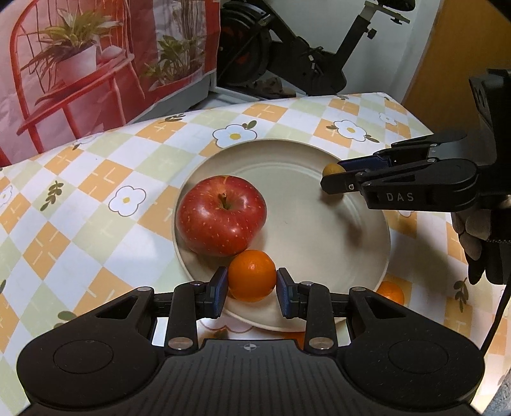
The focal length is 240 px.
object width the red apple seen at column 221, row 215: 58 millimeters
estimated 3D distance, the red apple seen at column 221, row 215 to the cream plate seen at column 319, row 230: 108 millimeters
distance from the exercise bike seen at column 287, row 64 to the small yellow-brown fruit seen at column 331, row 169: 1066 millimeters
